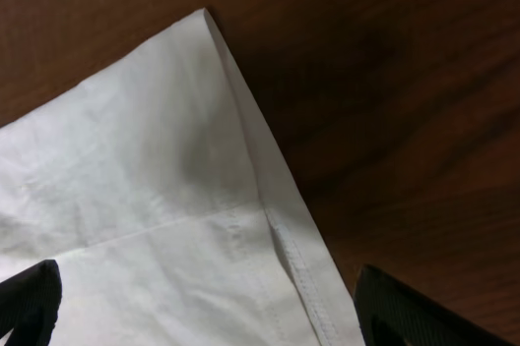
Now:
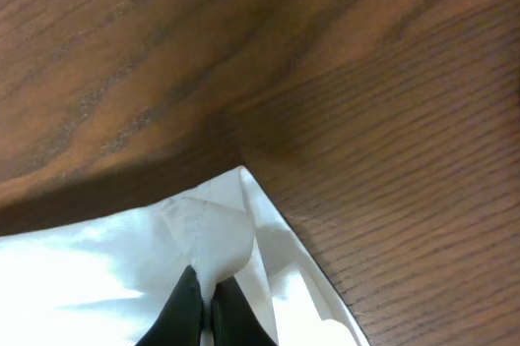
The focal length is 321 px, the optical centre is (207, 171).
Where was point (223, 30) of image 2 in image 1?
[361, 140]
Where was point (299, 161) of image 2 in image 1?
[426, 275]
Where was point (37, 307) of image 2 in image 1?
out of view
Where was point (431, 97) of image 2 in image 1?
out of view
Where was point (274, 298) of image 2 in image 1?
out of view
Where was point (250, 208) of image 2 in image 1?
hidden
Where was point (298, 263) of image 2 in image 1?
out of view
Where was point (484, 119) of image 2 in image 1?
out of view
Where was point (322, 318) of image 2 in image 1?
out of view
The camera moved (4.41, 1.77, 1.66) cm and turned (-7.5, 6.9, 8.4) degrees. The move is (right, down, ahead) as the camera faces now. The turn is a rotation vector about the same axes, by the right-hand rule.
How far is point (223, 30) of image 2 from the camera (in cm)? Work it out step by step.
Same point in image 1: (361, 140)
Lens distortion: small
Without the rotation = (361, 140) rotated by (7.5, -6.9, -8.4) degrees = (310, 80)
Shift in x = 310 - 223 = 87 px
Pixels from centre = 310 - 207 = 103 px
Depth = (focal length * move right - pixels from centre * move ahead) / shift = (321 * 4.41 - 103 * 1.66) / 87 = (1415.61 - 170.98) / 87 = 1244.63 / 87 = 14.3 cm
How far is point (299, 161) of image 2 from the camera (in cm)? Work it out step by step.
Same point in image 1: (426, 275)
Lens distortion: small
Without the rotation = (426, 275) rotated by (7.5, -6.9, -8.4) degrees = (377, 198)
Shift in x = 377 - 299 = 78 px
Pixels from centre = 377 - 207 = 170 px
Depth = (focal length * move right - pixels from centre * move ahead) / shift = (321 * 4.41 - 170 * 1.66) / 78 = (1415.61 - 282.2) / 78 = 1133.41 / 78 = 14.5 cm
